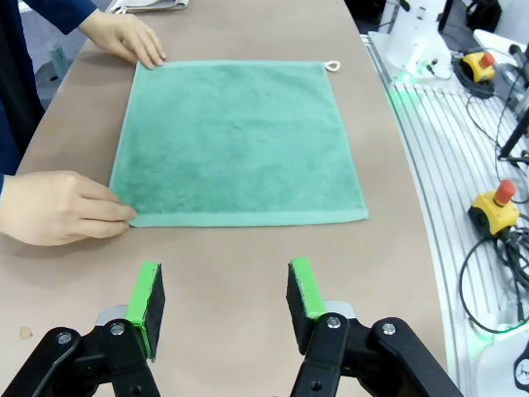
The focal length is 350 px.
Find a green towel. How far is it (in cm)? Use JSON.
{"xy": [229, 143], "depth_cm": 50.6}
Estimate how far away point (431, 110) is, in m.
0.753
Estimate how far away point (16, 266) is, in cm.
39.7
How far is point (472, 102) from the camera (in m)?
0.784
